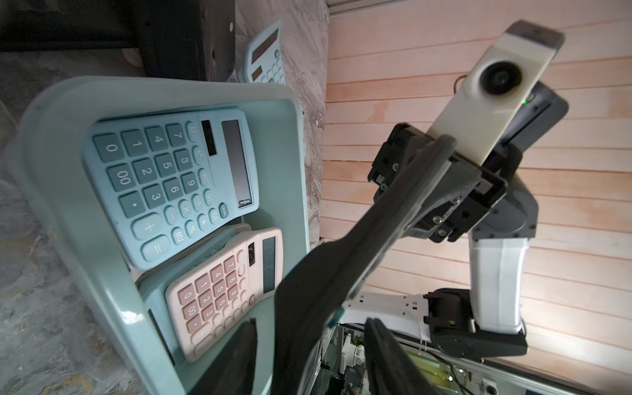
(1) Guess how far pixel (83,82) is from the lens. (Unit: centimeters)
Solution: 8.5 centimeters
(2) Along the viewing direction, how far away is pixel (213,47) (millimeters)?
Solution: 235 millimeters
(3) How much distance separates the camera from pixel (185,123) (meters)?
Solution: 0.206 meters
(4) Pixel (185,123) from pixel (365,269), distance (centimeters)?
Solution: 20.6 centimeters
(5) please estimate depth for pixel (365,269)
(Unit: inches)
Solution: 3.2 inches
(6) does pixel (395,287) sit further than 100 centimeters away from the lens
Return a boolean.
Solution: False
